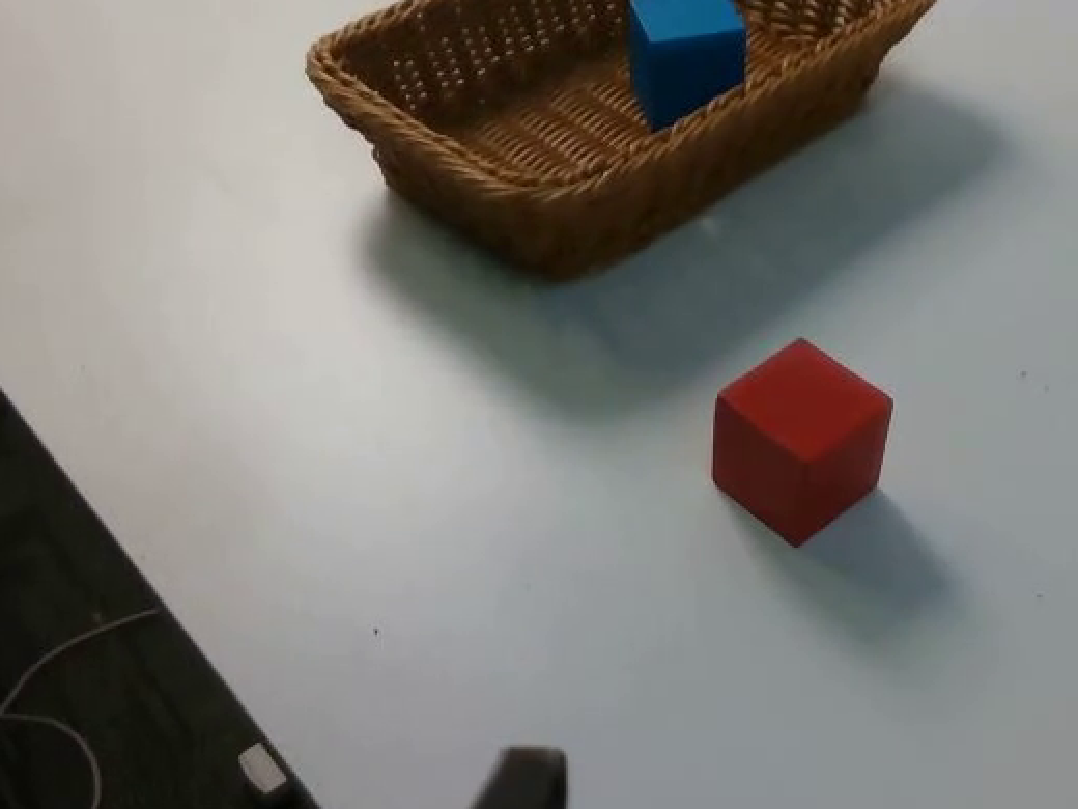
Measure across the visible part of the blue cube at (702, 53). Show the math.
True span ≈ 6.0 cm
Endpoints: (631, 65), (746, 47)
Apparent span = sqrt((746 - 631)^2 + (65 - 47)^2) = 116 px
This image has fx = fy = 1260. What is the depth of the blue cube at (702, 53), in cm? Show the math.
Depth = focal length * true span / apparent span = 1260 * 6.0 / 116 = 65.2 cm
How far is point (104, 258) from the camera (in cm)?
63.3
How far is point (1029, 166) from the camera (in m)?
0.663
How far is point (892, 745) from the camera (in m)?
0.439
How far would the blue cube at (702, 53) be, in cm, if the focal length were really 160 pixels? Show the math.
Depth = focal length * true span / apparent span = 160 * 6.0 / 116 = 8.3 cm
